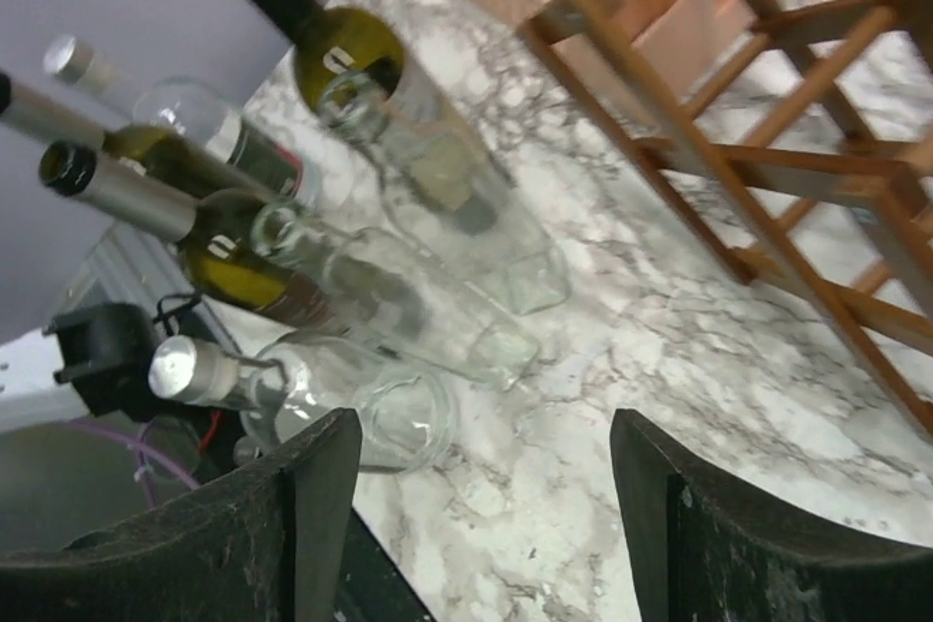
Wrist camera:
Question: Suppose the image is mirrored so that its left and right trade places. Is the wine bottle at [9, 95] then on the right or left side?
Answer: Right

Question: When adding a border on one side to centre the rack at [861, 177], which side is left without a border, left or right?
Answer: Left

